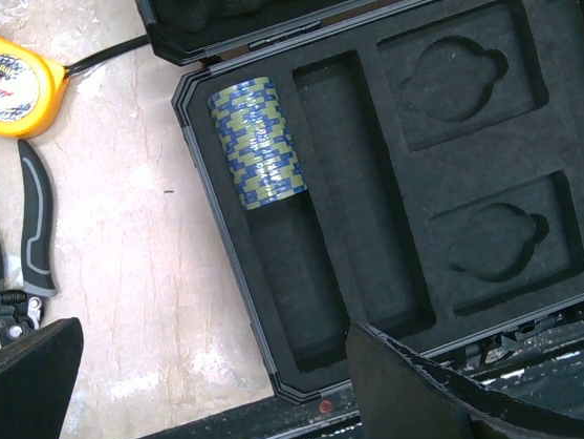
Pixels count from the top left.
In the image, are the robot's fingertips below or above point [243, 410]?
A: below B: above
B: above
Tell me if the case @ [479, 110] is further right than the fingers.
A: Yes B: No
A: Yes
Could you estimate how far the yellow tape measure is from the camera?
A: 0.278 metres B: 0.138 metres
A: 0.278 metres
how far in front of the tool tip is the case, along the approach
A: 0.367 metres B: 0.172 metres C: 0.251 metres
B: 0.172 metres
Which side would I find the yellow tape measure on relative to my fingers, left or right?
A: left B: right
A: left
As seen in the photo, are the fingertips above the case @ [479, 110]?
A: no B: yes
A: no
